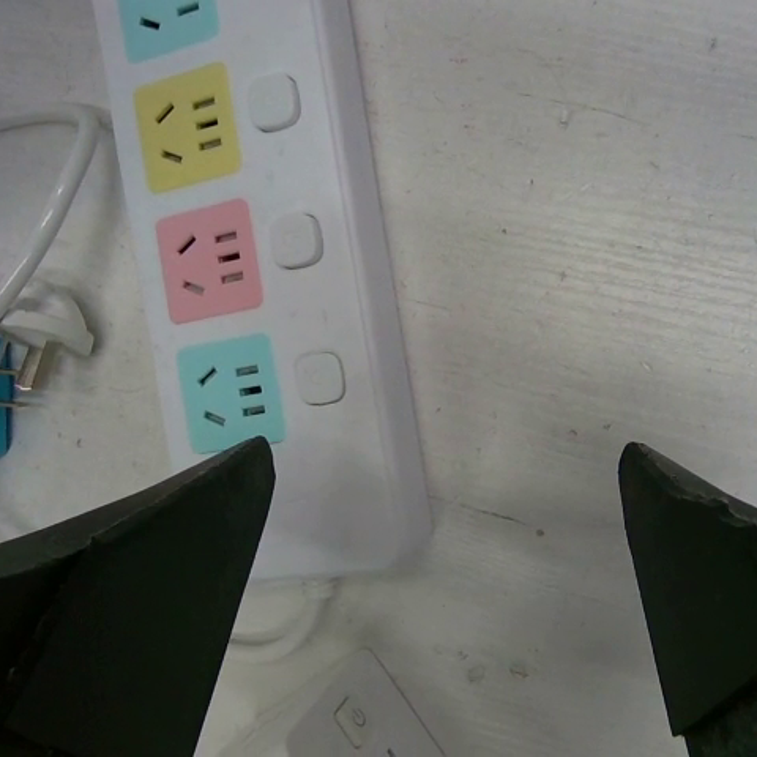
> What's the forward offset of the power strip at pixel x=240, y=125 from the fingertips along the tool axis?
Approx. 0.098 metres
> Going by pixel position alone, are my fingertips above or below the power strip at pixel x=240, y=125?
Below
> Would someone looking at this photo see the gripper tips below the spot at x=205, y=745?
Nope
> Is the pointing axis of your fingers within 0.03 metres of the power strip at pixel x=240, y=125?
Nope
